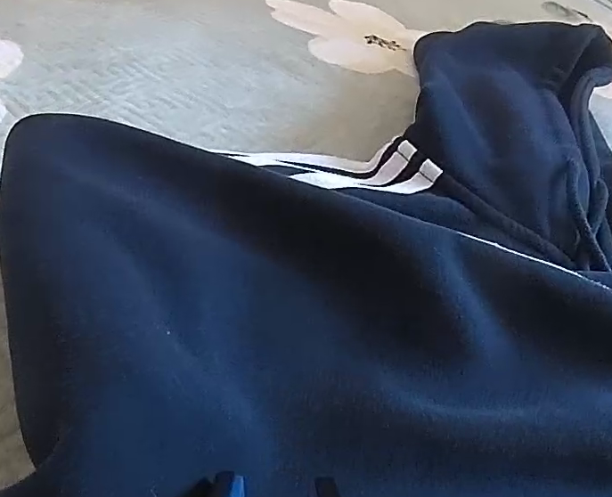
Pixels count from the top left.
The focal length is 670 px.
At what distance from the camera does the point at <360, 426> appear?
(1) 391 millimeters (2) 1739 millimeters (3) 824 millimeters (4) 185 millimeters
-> 4
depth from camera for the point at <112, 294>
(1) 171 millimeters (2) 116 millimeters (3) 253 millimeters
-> 1
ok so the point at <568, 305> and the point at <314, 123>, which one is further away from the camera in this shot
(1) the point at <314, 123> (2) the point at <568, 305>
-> 1
